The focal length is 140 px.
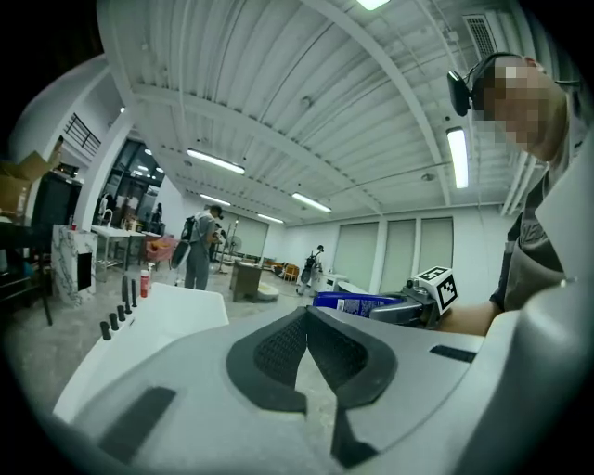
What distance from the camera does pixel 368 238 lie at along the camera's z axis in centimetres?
381.4

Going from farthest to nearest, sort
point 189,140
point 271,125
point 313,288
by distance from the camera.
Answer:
point 313,288, point 189,140, point 271,125

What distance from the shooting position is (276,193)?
3962 millimetres

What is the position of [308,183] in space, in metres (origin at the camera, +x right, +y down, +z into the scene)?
(0.190, -1.306, 3.212)

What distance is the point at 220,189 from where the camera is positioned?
469.4 centimetres

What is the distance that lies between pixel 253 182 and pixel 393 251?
409.1 centimetres

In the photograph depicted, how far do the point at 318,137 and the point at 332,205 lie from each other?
2.545 meters

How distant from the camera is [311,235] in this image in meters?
5.235

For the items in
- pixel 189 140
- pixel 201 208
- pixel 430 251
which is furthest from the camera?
pixel 201 208

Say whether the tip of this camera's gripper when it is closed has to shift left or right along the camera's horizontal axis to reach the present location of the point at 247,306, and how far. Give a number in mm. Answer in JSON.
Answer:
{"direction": "left", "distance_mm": 1022}

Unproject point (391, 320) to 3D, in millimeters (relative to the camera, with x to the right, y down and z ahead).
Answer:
(139, 128, 175)

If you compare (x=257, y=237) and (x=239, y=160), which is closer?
(x=239, y=160)

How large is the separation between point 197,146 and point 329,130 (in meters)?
2.693

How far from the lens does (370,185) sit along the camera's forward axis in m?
2.650

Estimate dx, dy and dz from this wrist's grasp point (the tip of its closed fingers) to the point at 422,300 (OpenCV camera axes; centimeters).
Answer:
(19.2, 4.9, 6.5)

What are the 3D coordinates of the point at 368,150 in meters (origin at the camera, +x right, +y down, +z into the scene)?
(1.025, -1.311, 1.787)

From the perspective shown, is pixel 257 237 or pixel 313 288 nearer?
pixel 313 288

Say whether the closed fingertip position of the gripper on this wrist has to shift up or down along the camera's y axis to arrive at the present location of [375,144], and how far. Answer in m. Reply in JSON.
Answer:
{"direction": "up", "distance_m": 1.378}

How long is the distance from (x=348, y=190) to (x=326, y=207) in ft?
3.071

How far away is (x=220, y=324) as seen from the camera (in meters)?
0.836

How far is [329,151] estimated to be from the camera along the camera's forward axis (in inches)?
80.20

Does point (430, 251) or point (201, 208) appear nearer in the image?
point (430, 251)

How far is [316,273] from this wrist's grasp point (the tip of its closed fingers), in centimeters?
439.3

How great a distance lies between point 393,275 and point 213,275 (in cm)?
486.5

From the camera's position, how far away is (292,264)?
17.650 feet

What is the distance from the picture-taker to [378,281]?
3.210 metres

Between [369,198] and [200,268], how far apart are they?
145.65 inches
